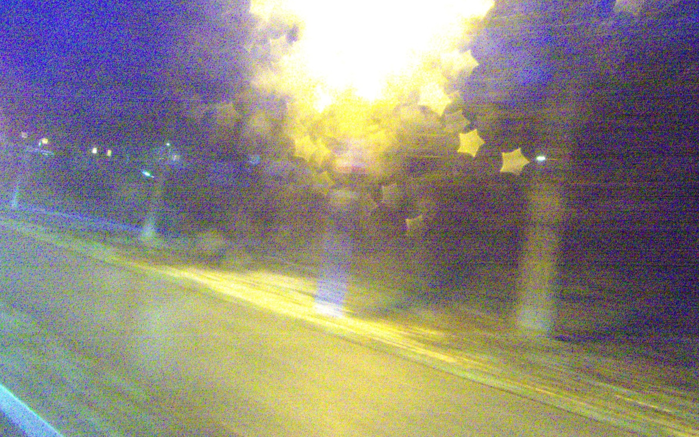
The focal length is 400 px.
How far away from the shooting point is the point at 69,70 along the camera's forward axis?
10693 mm

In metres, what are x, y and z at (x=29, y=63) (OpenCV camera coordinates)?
(-8.72, -4.06, 11.18)

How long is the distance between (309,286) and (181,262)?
3634 mm

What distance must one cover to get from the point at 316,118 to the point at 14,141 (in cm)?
2108

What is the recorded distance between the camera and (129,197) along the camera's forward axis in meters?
33.7

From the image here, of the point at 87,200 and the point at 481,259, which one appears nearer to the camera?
the point at 481,259

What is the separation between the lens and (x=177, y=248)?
1360 cm

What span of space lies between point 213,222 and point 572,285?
26445 mm

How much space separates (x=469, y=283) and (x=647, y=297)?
11.5 ft

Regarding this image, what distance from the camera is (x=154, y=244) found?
42.3ft

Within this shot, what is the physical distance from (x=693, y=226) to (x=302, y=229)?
505 inches

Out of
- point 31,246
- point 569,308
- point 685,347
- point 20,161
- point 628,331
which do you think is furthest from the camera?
point 20,161

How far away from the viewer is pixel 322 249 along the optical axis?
44.6 feet

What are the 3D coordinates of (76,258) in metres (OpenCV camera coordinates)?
(-5.41, 0.76, 8.05)

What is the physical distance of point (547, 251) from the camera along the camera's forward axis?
6.66 meters

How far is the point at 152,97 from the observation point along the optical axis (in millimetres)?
11531

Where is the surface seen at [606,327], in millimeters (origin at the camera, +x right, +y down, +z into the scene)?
(4786, 1957, 7331)

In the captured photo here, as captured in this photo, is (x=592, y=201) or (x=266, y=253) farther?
(x=266, y=253)

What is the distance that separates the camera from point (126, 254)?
9.67 metres

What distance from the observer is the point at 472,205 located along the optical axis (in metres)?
12.9

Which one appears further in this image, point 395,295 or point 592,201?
point 592,201

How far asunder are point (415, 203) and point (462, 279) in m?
5.37

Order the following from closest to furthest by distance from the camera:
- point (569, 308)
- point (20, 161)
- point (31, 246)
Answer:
point (569, 308) → point (31, 246) → point (20, 161)
